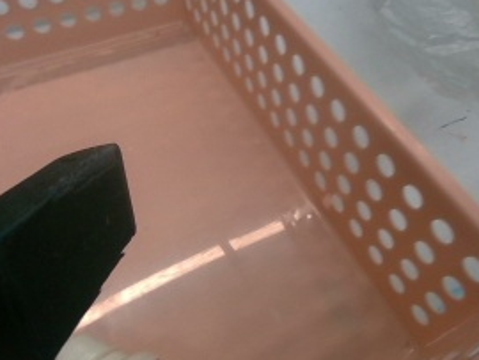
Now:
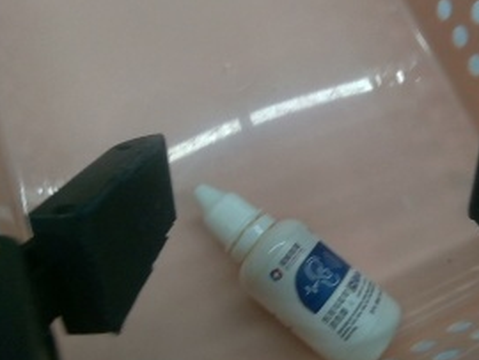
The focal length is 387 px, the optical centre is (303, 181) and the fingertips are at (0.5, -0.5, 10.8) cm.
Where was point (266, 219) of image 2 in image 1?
[115, 356]
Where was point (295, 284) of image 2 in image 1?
out of view
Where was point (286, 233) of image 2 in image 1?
out of view
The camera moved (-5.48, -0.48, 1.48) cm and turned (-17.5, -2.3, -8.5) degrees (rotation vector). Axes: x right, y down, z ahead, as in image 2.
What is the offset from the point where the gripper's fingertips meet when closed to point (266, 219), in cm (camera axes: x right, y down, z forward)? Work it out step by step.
Same point in image 1: (115, 356)
Lens distortion: small
With the camera's turn undone = (115, 356) rotated by (17.5, 2.3, 8.5) degrees = (133, 201)
Parallax in x = 133 - 266 = -133 px
Pixels from centre = 133 - 303 = -170 px
Depth = (focal length * move right - pixels from centre * move ahead) / parallax = (387 * (-5.48) - (-170) * 1.48) / (-133) = (-2120.76 - (-251.6)) / (-133) = -1869.16 / (-133) = 14.1 cm
Right of the camera = (x - centre x) * depth / focal length = (266 - 303) * 14.1 / 387 = -1.3 cm
Down from the camera = (y - centre y) * depth / focal length = (219 - 181) * 14.1 / 387 = 1.4 cm
From the fingertips = (right, down, depth) - fingertips = (-1.3, 1.4, 14.1) - (0.5, -0.5, 10.8) = (-1.8, 1.9, 3.3) cm
If I closed now, would that point be between the fingertips? no
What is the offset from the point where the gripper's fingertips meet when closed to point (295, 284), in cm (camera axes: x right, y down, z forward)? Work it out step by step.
Same point in image 1: out of view, so can't triangulate
Depth by eye ≈ 12.4 cm
Right of the camera = (x - centre x) * depth / focal length = (295 - 303) * 12.4 / 387 = -0.3 cm
Down from the camera = (y - centre y) * depth / focal length = (284 - 181) * 12.4 / 387 = 3.3 cm
From the fingertips = (right, down, depth) - fingertips = (-0.3, 3.3, 12.4) - (0.5, -0.5, 10.8) = (-0.8, 3.8, 1.6) cm
If I closed now, would that point be between the fingertips? no
